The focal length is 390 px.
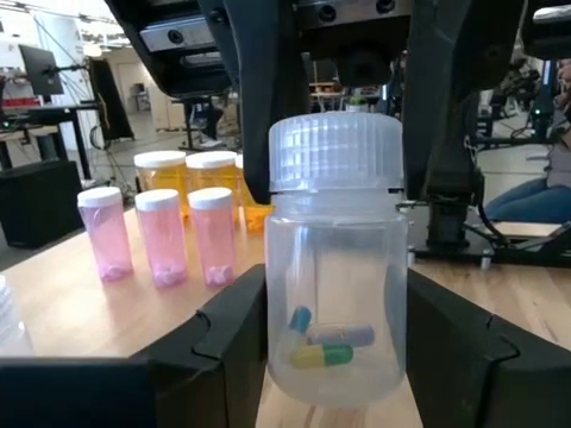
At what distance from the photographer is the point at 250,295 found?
0.272 feet

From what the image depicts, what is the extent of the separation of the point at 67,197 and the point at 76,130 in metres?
1.050

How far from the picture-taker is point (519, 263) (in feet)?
1.809

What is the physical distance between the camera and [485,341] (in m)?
0.063

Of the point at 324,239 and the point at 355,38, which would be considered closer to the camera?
the point at 324,239

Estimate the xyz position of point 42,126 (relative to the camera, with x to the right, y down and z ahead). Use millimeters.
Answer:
(-2192, -789, 3558)

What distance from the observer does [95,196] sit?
258mm

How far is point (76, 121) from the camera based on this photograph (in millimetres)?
3928

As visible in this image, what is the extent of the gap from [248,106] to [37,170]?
11.340ft

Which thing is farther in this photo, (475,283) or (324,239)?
(475,283)

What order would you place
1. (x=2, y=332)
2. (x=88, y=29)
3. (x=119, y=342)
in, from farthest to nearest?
1. (x=88, y=29)
2. (x=119, y=342)
3. (x=2, y=332)

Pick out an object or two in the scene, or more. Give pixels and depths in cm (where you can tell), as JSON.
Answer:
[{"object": "pale clear bottle", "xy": [336, 285]}, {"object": "pink bottles", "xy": [163, 232], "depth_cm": 25.2}]

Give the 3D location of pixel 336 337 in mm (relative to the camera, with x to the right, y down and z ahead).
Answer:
(12, 29, 89)

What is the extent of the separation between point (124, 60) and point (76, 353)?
6154 mm

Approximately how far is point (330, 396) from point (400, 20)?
0.413 ft

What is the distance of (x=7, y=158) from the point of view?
360.8cm

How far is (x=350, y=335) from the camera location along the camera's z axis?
0.088 meters

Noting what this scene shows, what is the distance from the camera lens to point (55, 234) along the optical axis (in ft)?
10.320
